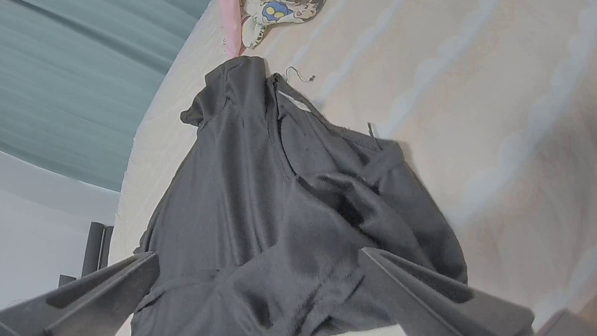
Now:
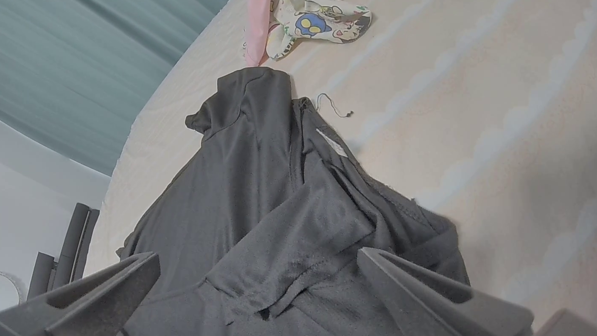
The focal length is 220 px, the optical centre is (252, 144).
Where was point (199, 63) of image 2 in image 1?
[187, 66]
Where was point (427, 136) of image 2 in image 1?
[374, 80]
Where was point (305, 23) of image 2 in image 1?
[270, 10]
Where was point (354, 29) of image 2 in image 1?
[311, 7]
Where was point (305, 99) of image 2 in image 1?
[276, 74]
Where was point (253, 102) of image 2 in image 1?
[234, 87]
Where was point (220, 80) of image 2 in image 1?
[207, 76]
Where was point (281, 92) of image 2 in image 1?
[256, 74]
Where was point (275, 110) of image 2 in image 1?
[252, 89]
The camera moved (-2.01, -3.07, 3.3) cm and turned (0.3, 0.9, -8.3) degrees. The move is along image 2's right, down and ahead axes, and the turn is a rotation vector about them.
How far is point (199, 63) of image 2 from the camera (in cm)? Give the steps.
In image 1: (187, 66)
Lens distortion: small
Without the rotation = (187, 66) rotated by (-0.3, -0.9, 8.3) degrees = (195, 58)
Parallax in y = 58 - 63 = -5 px, too small to triangulate
Estimated depth ~ 74.6 cm
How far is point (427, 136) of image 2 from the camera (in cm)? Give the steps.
In image 1: (374, 80)
Lens distortion: too large to triangulate
Estimated depth ~ 13.1 cm
